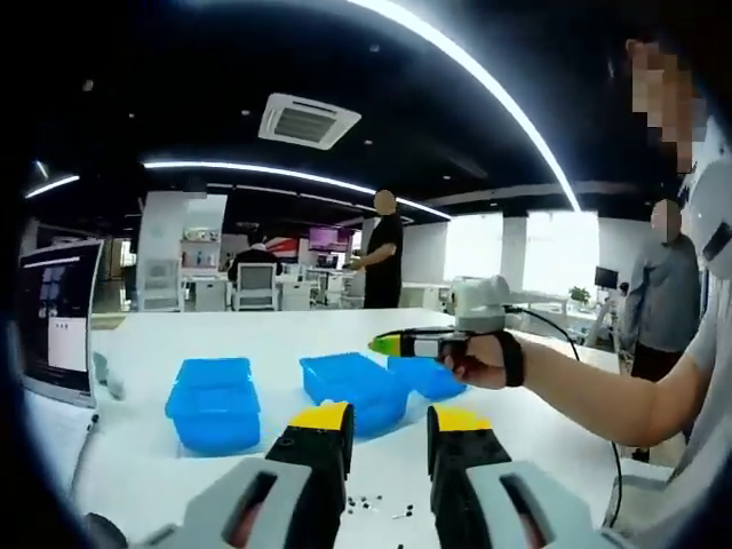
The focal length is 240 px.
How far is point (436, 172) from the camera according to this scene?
3.357 m

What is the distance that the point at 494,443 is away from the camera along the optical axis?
0.067m

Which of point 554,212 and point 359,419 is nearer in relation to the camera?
point 359,419

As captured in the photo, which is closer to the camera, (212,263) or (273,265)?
(273,265)

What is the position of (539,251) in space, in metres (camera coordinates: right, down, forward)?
(3.107, -0.913, 4.014)

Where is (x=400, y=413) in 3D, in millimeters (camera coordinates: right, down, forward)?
(26, 170, 323)

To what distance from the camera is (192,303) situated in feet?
7.885

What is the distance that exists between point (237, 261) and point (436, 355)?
8.514 ft

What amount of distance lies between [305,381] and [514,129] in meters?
2.936

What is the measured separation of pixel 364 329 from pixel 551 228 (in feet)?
15.443

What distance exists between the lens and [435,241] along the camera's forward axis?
5145 mm

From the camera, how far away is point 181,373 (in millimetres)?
253

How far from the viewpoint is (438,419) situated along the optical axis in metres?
0.090

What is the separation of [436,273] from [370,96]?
3.951 m

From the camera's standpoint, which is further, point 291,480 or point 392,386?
point 392,386

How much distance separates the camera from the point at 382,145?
2.645m

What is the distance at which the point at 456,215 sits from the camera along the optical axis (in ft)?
16.708

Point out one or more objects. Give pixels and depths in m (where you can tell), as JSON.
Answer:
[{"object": "white table", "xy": [149, 343]}, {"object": "laptop", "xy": [57, 320]}, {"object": "resistors", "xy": [366, 504], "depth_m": 0.165}]
